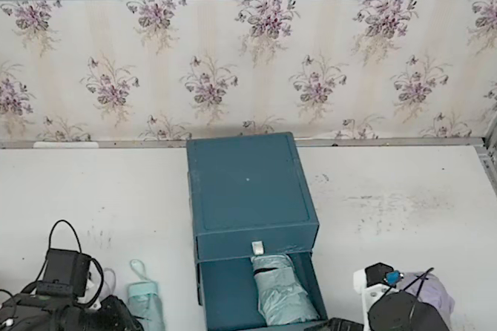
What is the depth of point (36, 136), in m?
1.252
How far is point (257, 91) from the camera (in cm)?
117.8
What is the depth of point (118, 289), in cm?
99.4
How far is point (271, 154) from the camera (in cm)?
90.4
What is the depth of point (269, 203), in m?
0.836
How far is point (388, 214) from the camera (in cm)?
111.1
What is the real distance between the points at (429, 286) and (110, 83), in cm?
74.6
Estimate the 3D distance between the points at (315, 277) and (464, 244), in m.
0.399
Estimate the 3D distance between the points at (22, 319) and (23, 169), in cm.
64.7
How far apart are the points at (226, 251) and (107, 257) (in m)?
0.324
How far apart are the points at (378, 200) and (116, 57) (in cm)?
61.9
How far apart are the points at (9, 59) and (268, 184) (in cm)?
61.7
